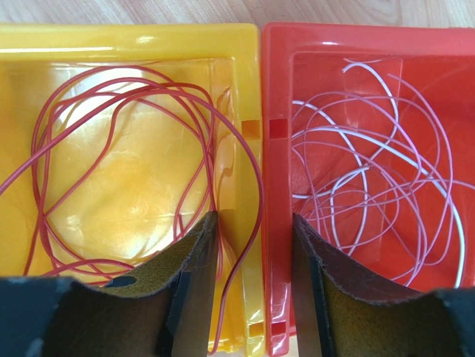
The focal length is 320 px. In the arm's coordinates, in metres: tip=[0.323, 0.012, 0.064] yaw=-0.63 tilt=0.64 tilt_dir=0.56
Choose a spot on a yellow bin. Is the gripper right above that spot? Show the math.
Yellow bin: at (84, 33)
Spot straight below the gripper: (254, 222)
Offset right in the image ≈ -0.062 m
Offset up in the image ≈ 0.078 m
Image right, in the arm's axes = (cos(yaw), sin(yaw)) = (cos(-0.63), sin(-0.63)) = (0.808, -0.589)
Image up, in the arm's axes = (-sin(yaw), cos(yaw)) = (0.589, 0.808)
Move = offset right × image right + offset up × image up = -0.062 × (0.808, -0.589) + 0.078 × (0.589, 0.808) = (-0.004, 0.100) m
Target = tip + move = (0.323, 0.012) + (-0.004, 0.100) = (0.319, 0.112) m
Distance to move = √((-0.004)² + 0.100²) = 0.100 m
Lined up (within 0.02 m)? 0.100 ≥ 0.02, so no
